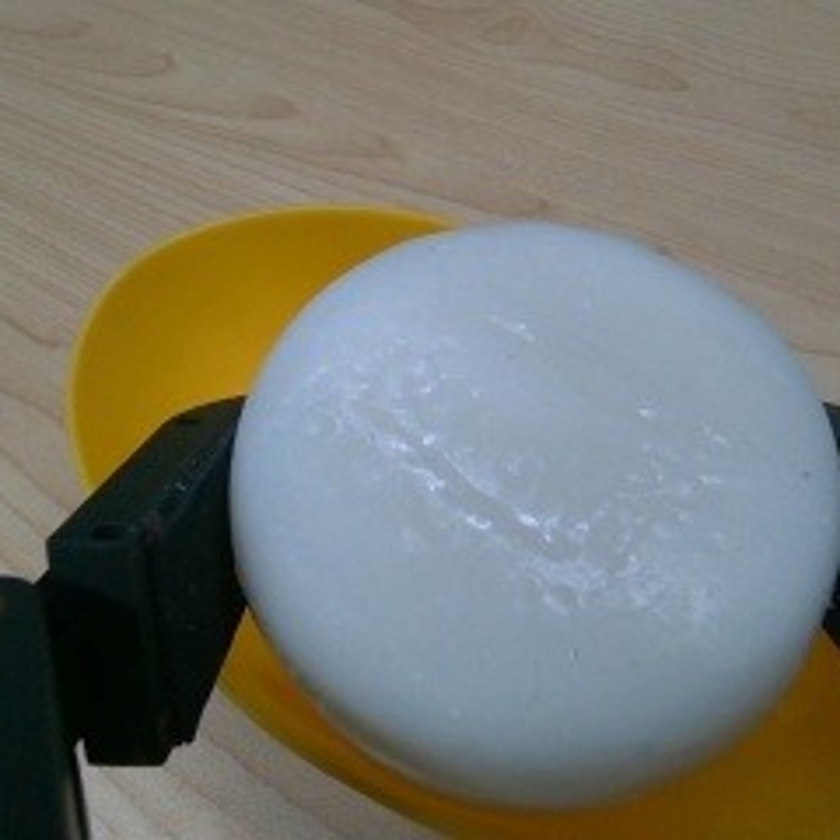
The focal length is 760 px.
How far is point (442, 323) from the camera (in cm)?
8.0
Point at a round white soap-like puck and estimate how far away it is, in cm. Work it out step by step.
Pixel: (540, 467)
Edges: (261, 379), (803, 650)
Span in the image = sqrt((803 - 261)^2 + (650 - 379)^2) = 606 px
True span: about 6.0 cm
Distance from the camera = focal length * true span / span in the image = 760 * 6.0 / 606 = 7.5 cm
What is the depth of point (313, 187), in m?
0.209
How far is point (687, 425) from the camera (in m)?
0.076
